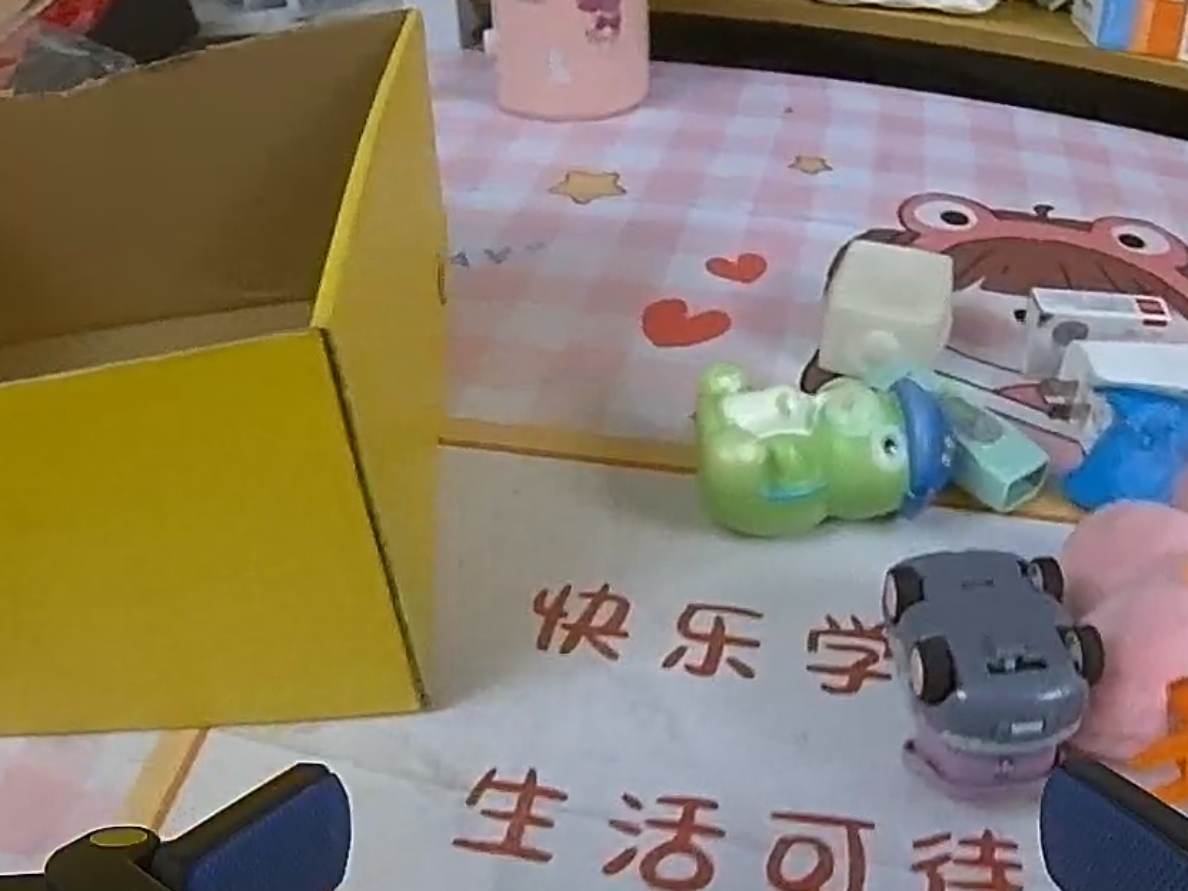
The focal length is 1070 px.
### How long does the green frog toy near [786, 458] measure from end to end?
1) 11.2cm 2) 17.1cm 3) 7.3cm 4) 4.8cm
3)

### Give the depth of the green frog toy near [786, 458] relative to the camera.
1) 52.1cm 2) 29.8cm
2)

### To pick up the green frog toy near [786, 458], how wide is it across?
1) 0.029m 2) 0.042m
2)

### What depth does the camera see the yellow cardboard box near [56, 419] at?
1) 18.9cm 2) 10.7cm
1)

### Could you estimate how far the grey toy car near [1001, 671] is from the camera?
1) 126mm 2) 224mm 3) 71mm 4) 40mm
2)

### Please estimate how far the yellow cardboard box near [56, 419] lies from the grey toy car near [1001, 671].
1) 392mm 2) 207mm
2)

